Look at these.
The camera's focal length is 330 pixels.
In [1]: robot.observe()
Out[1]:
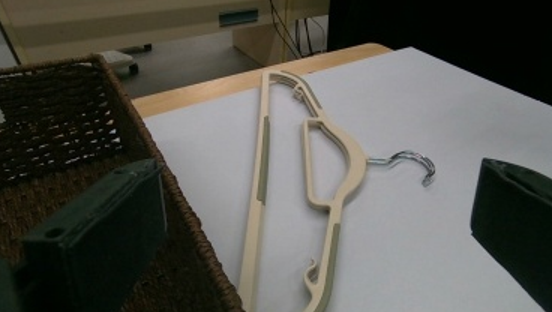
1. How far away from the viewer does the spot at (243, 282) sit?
10.4 inches
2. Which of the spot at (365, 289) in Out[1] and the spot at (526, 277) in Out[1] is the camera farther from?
the spot at (365, 289) in Out[1]
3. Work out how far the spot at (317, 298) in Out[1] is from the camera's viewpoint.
10.0 inches
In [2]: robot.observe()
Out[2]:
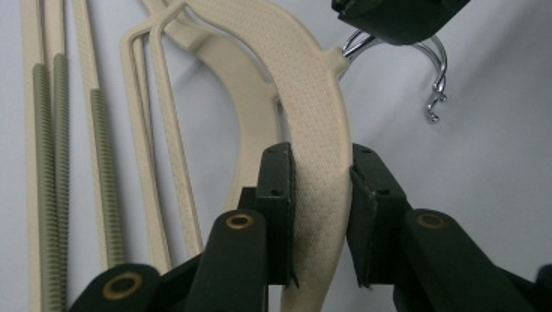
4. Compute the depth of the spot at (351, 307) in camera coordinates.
4.9 inches
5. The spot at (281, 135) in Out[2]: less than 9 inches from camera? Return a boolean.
true
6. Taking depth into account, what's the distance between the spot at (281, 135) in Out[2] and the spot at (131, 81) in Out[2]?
3.7 inches
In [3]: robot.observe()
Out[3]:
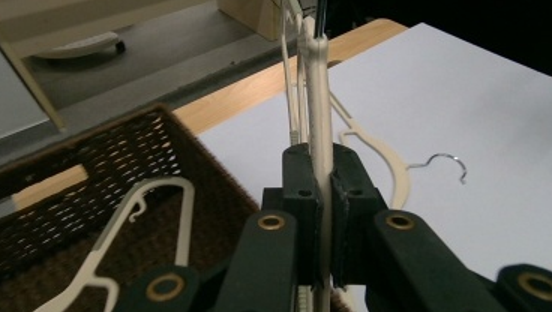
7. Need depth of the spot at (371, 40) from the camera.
27.1 inches
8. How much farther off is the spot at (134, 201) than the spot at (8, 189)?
2.1 inches
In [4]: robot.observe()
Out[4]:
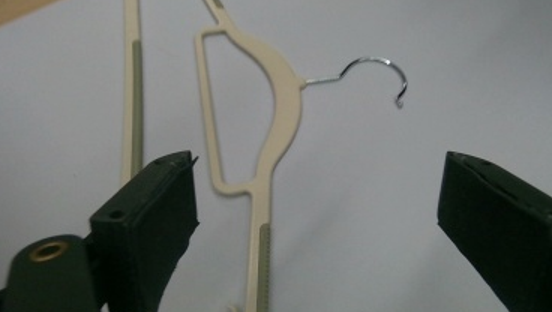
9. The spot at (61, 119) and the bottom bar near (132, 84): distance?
2.1 inches
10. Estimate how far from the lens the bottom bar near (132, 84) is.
9.6 inches
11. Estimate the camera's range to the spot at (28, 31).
11.1 inches
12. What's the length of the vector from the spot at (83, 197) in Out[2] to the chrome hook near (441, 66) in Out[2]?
7.3 inches
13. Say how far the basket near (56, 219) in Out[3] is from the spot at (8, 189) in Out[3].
2.3 inches
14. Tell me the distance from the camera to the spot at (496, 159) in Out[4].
8.1 inches
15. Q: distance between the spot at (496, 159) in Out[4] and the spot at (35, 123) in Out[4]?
12.3 inches
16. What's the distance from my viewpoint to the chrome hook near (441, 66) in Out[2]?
6.0 inches
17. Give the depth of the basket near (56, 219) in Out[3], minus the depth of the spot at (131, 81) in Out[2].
5.8 inches
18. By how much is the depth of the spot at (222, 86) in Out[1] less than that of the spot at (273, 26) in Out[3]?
48.7 inches
